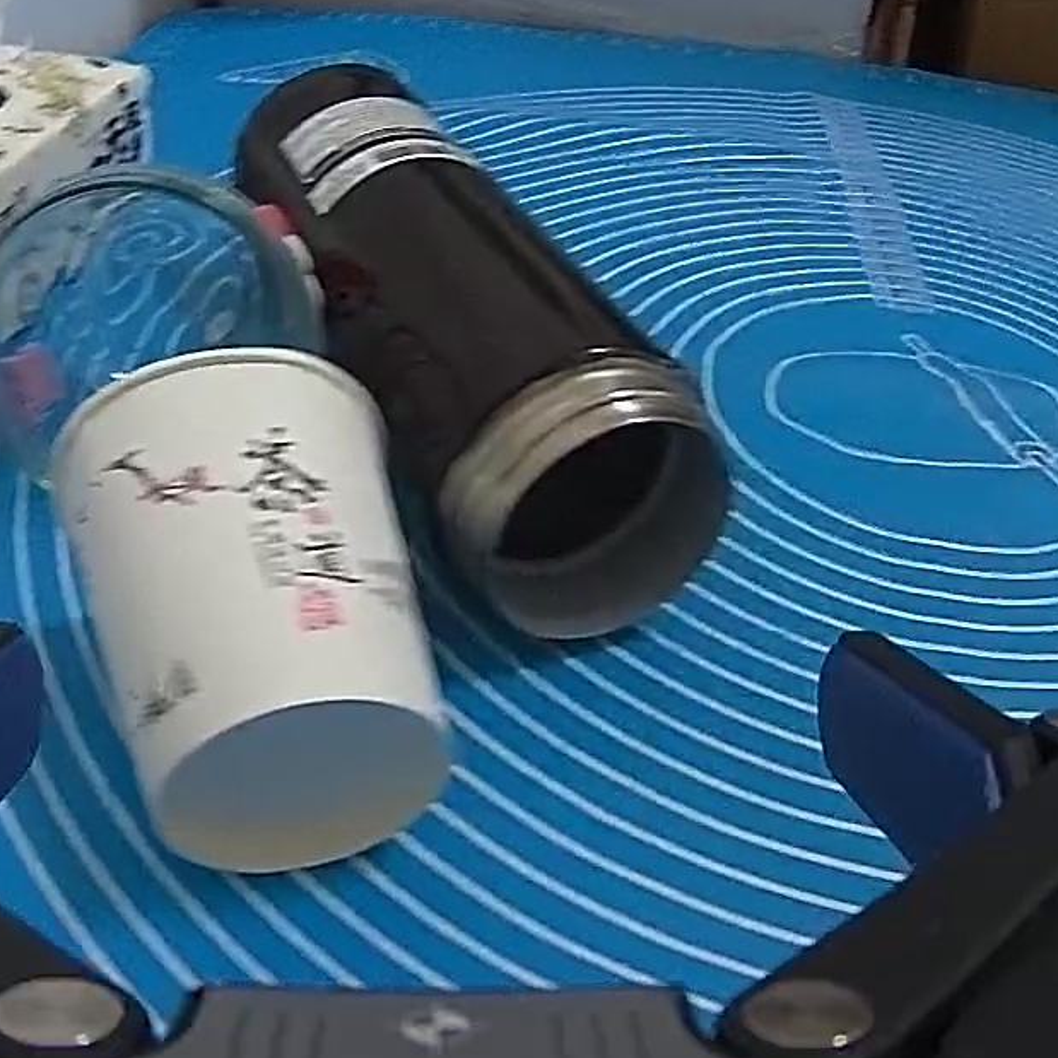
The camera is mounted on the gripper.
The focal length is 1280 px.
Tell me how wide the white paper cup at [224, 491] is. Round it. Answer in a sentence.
To fit around the white paper cup at [224, 491], the fingers should spread 0.06 m.

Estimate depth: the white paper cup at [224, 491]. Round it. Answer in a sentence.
From the viewpoint of this photo, the white paper cup at [224, 491] is 0.21 m away.

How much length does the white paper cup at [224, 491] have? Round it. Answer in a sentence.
End to end, the white paper cup at [224, 491] spans about 0.10 m.

